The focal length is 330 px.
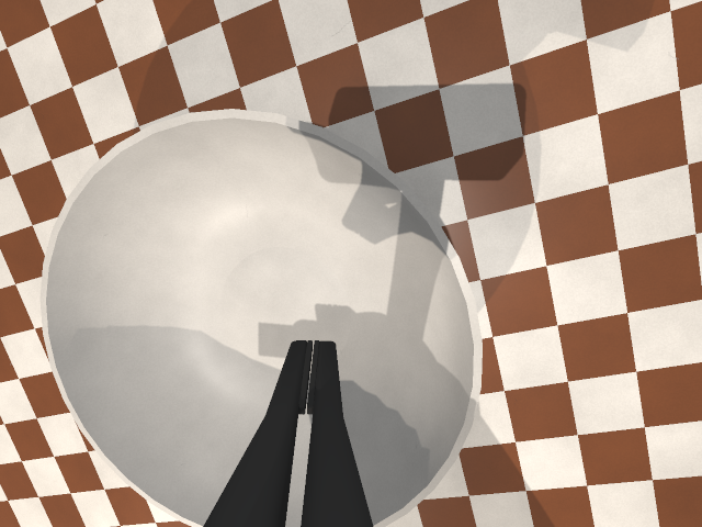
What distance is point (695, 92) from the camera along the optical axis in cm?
13.7

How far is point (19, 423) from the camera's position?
237mm

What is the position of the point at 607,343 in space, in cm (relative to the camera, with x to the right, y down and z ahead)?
(12.6, 3.9, 16.2)

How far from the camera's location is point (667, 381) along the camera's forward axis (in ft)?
0.527

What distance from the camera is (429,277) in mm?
139

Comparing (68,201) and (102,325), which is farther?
(102,325)

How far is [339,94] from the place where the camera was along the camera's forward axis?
160 mm

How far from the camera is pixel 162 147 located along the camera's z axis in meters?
0.131

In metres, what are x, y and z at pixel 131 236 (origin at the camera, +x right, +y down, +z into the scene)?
(-0.107, -0.013, 0.160)

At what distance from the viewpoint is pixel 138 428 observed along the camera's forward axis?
0.170 meters

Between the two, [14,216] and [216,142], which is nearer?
[216,142]

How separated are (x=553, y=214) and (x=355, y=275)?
0.098 meters

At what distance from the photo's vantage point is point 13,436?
240mm

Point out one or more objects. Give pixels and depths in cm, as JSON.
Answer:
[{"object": "bowl", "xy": [227, 294], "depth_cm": 18.6}]

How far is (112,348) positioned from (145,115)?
124 mm

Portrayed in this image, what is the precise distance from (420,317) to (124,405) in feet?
0.515

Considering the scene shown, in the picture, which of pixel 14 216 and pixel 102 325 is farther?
pixel 14 216

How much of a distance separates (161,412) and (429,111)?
0.207 m
